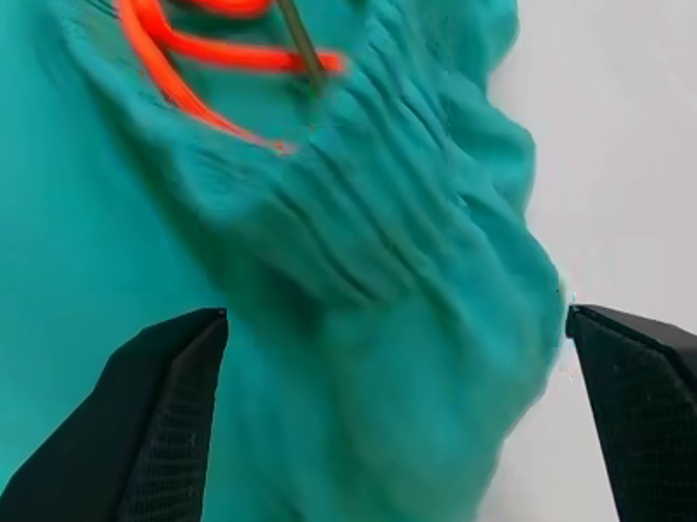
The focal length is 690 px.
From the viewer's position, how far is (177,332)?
0.086 metres

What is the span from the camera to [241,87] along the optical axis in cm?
17.0

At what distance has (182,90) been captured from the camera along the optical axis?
0.490 feet

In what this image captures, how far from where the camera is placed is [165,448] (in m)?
0.072

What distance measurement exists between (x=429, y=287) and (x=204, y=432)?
0.044m

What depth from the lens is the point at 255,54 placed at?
0.559 ft

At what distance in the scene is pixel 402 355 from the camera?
0.115 m

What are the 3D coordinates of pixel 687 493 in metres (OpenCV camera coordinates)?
(0.036, 0.025, 0.073)

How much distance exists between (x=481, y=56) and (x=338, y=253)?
0.104 meters

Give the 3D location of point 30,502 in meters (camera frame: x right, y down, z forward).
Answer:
(-0.028, 0.022, 0.060)

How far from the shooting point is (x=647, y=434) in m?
0.082

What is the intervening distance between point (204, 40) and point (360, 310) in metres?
0.092

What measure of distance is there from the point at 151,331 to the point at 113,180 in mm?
70

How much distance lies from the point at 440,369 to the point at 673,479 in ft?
0.151

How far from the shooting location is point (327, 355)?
0.386 feet

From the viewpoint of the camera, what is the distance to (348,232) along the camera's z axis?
0.105 metres

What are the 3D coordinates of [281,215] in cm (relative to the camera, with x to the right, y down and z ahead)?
(-1.0, -0.7, 10.1)

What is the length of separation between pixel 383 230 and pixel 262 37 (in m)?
0.095
